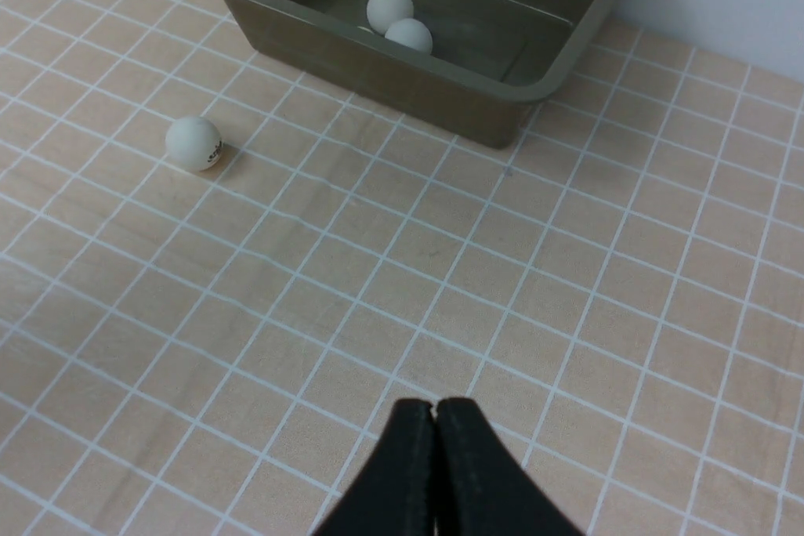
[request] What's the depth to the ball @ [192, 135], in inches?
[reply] Approximately 20.4 in.
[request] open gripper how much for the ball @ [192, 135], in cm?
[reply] About 3.9 cm across.
